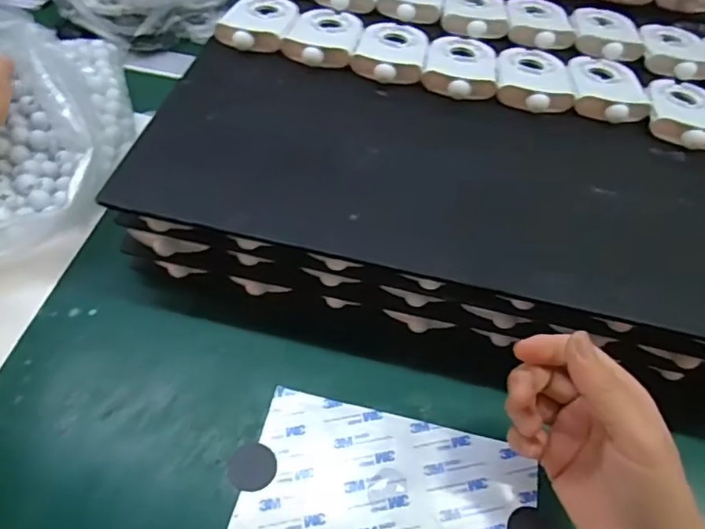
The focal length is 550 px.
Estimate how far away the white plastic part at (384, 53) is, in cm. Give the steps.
Edges: (352, 54), (426, 54)
Physical size ≈ 6.0 cm
Size in the image = 426 - 352 = 74 px
Depth = focal length × physical size / size in the image = 550 × 6.0 / 74 = 44.6 cm
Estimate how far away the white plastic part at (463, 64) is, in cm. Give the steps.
Edges: (422, 70), (495, 70)
Physical size ≈ 6.0 cm
Size in the image = 495 - 422 = 73 px
Depth = focal length × physical size / size in the image = 550 × 6.0 / 73 = 45.2 cm
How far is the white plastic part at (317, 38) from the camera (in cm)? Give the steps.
Edges: (283, 38), (359, 38)
Physical size ≈ 6.4 cm
Size in the image = 359 - 283 = 76 px
Depth = focal length × physical size / size in the image = 550 × 6.4 / 76 = 46.3 cm
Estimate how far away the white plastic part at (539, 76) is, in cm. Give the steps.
Edges: (496, 83), (571, 83)
Physical size ≈ 6.1 cm
Size in the image = 571 - 496 = 75 px
Depth = focal length × physical size / size in the image = 550 × 6.1 / 75 = 44.7 cm
